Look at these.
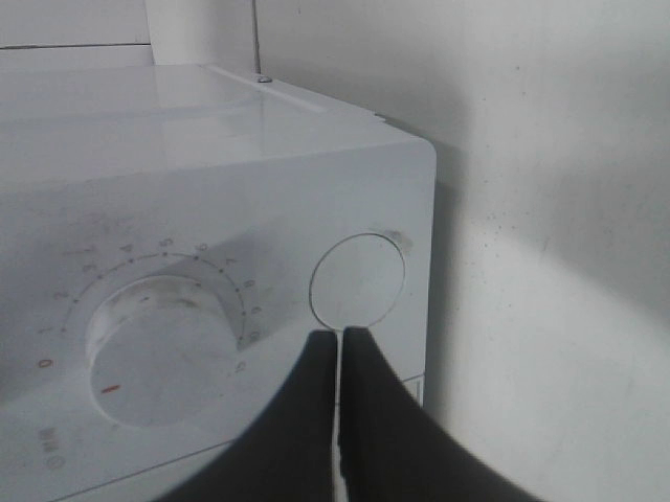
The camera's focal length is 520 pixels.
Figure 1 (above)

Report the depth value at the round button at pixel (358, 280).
Around 17.1 cm.
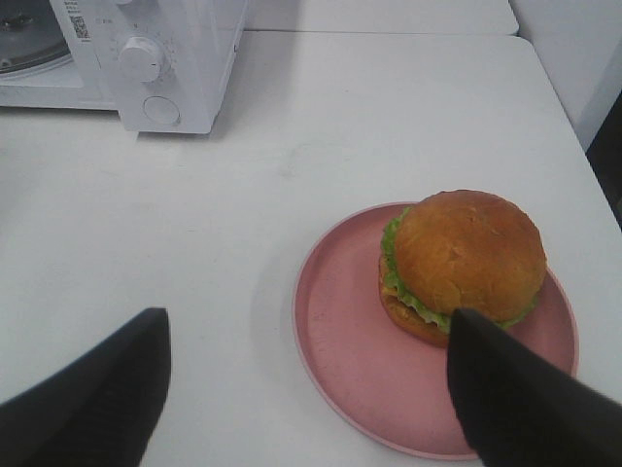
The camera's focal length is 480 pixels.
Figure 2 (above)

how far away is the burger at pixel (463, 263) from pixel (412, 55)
Around 40.9 cm.
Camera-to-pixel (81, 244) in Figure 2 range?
Around 44.6 cm.
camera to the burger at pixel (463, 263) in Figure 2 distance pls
Around 32.0 cm.
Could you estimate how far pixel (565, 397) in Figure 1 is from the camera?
Around 15.8 cm.
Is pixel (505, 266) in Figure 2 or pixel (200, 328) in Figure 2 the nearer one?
Pixel (505, 266) in Figure 2.
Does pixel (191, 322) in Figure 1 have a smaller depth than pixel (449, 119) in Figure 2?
Yes.
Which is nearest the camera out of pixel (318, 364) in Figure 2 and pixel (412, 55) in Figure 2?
Pixel (318, 364) in Figure 2.
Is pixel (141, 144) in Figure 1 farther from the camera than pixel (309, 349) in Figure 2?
No.
